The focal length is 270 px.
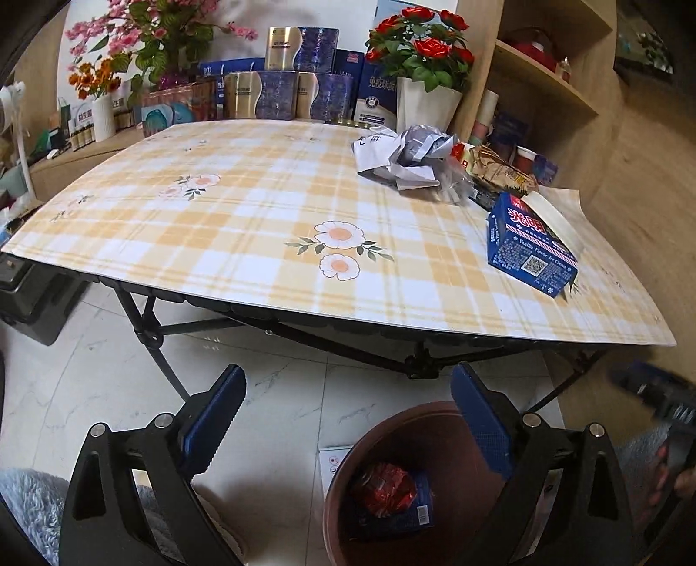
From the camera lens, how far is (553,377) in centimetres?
70.4

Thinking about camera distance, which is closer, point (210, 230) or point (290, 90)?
point (210, 230)

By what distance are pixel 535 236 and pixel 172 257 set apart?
288mm

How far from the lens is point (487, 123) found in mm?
552

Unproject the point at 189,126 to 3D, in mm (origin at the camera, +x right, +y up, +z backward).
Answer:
(-382, 397, -478)

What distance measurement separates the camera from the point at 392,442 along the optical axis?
30.3 centimetres

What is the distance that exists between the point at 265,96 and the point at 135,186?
0.62 meters

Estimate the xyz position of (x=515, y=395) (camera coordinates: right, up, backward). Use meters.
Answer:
(0.526, -0.328, -0.662)

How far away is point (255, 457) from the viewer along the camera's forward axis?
0.47 meters

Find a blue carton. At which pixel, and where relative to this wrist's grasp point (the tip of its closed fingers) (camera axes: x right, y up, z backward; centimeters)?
(419,510), offset (12.9, -35.0, -20.6)

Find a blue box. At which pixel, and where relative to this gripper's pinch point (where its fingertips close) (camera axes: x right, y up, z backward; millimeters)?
(533,243), offset (156, 73, -50)

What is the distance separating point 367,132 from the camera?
0.53 meters

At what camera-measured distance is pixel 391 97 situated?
2.331 ft

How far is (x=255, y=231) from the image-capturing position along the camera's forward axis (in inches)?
7.51

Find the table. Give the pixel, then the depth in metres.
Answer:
[261,226], 0.197 metres

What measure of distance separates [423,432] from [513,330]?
0.719ft

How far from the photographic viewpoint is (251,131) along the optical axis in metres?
0.43

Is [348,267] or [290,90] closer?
[348,267]

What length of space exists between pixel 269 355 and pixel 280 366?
4.5 cm

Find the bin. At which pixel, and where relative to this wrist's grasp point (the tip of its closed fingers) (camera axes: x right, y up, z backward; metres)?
[417, 439], offset (0.101, -0.176, -0.194)

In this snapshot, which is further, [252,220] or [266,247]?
[252,220]

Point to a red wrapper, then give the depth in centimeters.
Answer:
[383,487], 34.1 centimeters
